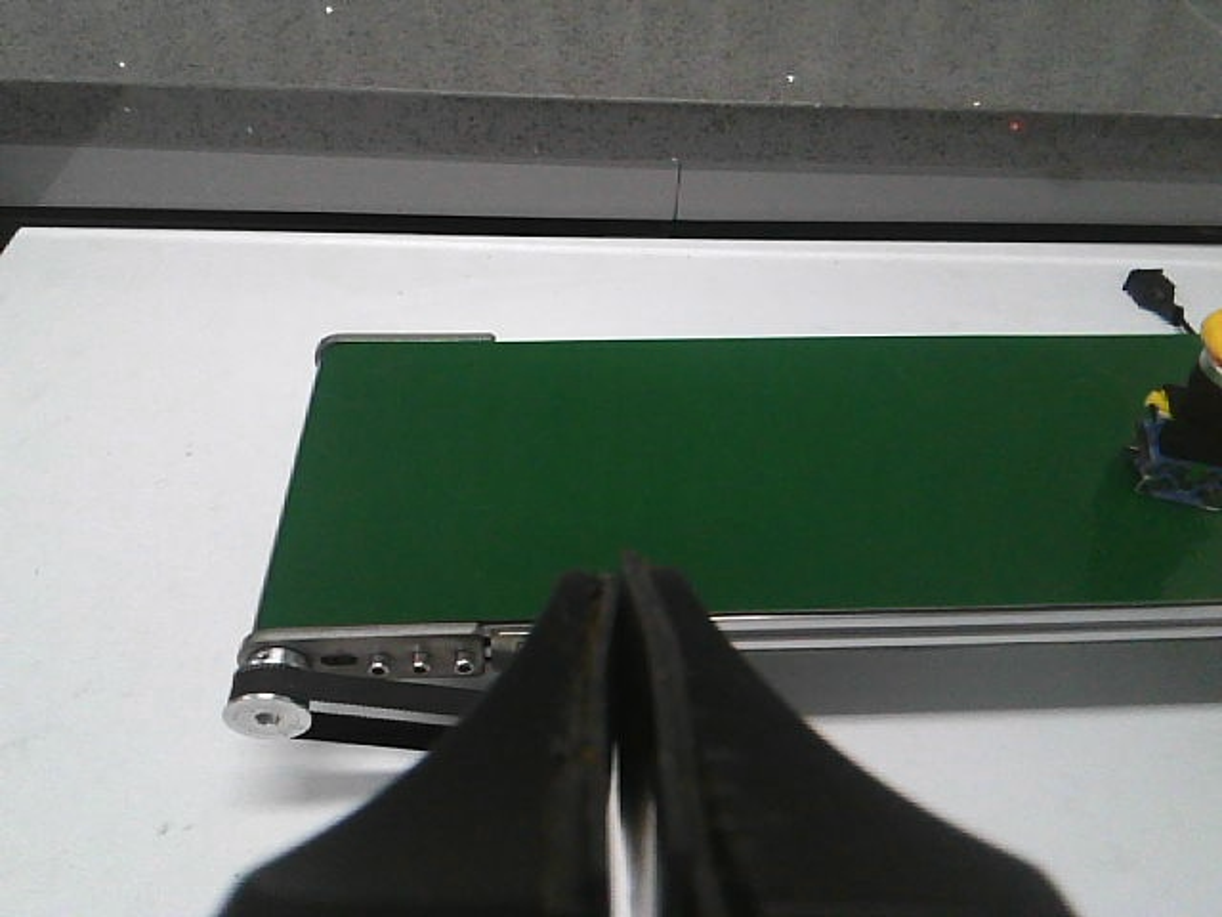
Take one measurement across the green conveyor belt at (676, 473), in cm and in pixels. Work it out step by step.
True size ~ 33.7 cm
Edge pixels: (291, 485), (1127, 461)
Apparent size = sqrt((1127 - 291)**2 + (485 - 461)**2) = 836 px
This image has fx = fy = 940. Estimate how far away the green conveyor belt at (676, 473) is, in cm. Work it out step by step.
Distance from the camera = focal length * true size / apparent size = 940 * 33.7 / 836 = 37.9 cm
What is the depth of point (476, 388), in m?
0.409
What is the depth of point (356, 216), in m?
0.604
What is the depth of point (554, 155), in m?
0.574
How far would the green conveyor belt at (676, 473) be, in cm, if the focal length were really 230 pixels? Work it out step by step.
Distance from the camera = focal length * true size / apparent size = 230 * 33.7 / 836 = 9.3 cm
